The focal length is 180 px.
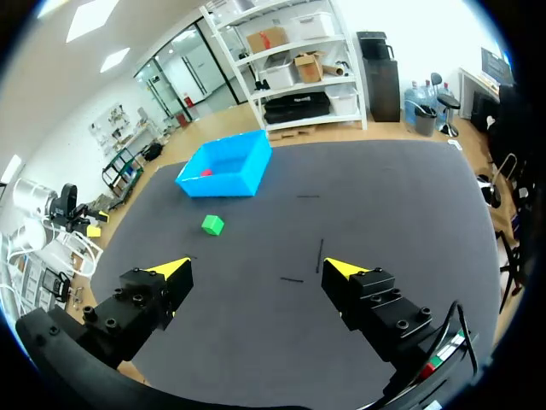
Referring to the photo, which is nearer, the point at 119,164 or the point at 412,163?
the point at 412,163

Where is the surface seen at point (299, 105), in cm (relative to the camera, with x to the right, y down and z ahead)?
(37.7, -96.6, 166.5)

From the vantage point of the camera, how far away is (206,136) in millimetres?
2866

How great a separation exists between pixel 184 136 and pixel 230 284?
3.917 metres

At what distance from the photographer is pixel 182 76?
313.9 cm

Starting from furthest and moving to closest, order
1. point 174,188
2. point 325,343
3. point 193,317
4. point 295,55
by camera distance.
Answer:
point 295,55
point 174,188
point 193,317
point 325,343

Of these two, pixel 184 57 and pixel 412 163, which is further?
pixel 184 57

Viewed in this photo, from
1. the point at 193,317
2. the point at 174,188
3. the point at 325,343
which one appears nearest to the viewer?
the point at 325,343

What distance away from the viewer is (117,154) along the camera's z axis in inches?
121.78

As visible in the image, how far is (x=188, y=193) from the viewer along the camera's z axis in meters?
0.485

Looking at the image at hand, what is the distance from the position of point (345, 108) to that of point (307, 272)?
1724 mm

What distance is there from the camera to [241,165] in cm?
50.2

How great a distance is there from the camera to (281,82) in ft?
4.618

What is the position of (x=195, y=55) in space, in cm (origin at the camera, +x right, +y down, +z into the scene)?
(-142.8, -302.8, 272.7)

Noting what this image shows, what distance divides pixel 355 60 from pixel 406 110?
2.511 ft

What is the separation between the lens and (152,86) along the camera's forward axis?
3324 mm

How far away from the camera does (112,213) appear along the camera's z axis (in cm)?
284.3

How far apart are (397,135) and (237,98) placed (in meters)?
3.103

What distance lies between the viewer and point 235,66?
55.60 inches

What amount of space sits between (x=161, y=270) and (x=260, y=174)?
36.1cm

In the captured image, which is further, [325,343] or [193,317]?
[193,317]

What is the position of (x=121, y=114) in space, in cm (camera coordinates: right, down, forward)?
(-365.5, -217.3, 320.1)

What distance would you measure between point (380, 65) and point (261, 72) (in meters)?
1.134
